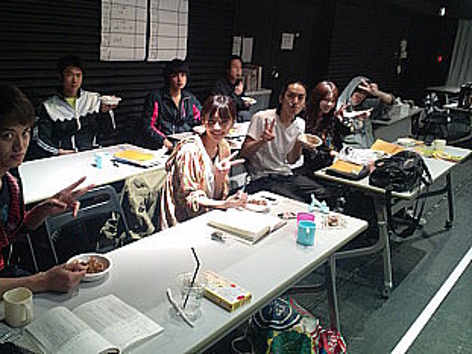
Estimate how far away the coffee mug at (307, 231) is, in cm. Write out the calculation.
Opposite edges: (306, 220), (306, 246)
Physical span ≈ 10.9 cm
Span in the image = 246 − 220 = 26 px
Focal length ≈ 440 px
Depth = focal length × physical span ÷ span in the image = 440 × 10.9 ÷ 26 = 184.5 cm
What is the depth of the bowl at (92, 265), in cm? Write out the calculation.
Opposite edges: (67, 262), (109, 258)
Physical span ≈ 15.1 cm
Span in the image = √((109 − 67)² + (262 − 258)²) = 42 px
Depth = focal length × physical span ÷ span in the image = 440 × 15.1 ÷ 42 = 158.2 cm
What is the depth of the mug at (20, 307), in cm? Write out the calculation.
Opposite edges: (18, 287), (18, 327)
Physical span ≈ 11.9 cm
Span in the image = 327 − 287 = 40 px
Depth = focal length × physical span ÷ span in the image = 440 × 11.9 ÷ 40 = 130.9 cm
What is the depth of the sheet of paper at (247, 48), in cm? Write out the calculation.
Opposite edges: (247, 36), (246, 63)
Physical span ≈ 34.6 cm
Span in the image = √((247 − 246)² + (63 − 36)²) = 27 px
Depth = focal length × physical span ÷ span in the image = 440 × 34.6 ÷ 27 = 563.9 cm
